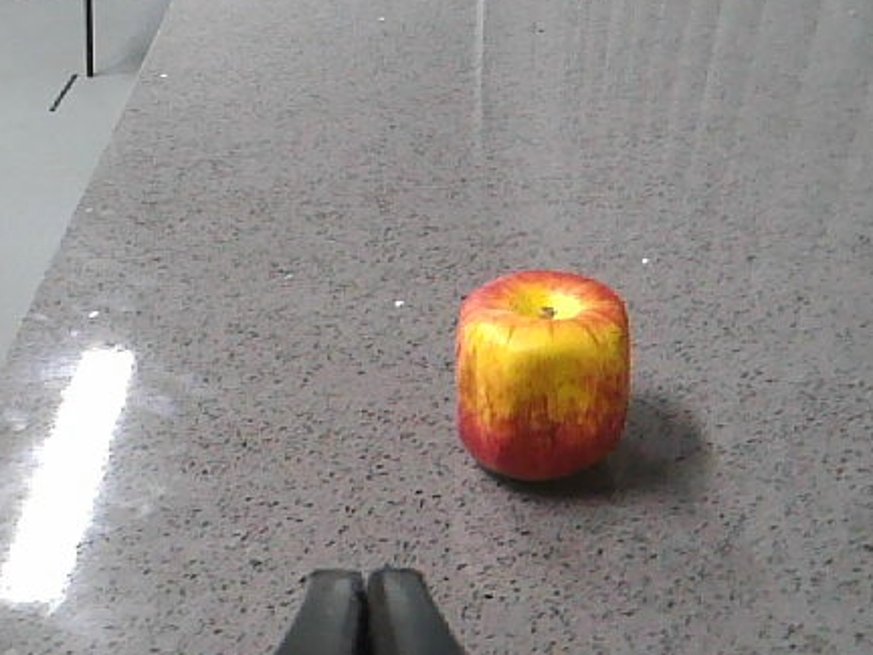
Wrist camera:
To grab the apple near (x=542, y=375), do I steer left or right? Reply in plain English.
Relative to my fingers, the apple near (x=542, y=375) is on my right.
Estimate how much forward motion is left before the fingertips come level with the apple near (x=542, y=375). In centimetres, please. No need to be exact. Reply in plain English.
Moving straight along its axis, the tool tip reaches the level of the apple near (x=542, y=375) after 22cm.
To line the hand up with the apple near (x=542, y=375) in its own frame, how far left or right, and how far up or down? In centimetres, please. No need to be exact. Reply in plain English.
The alignment correction needed for the apple near (x=542, y=375) in the gripper's own frame is 6cm to the right and 4cm down.
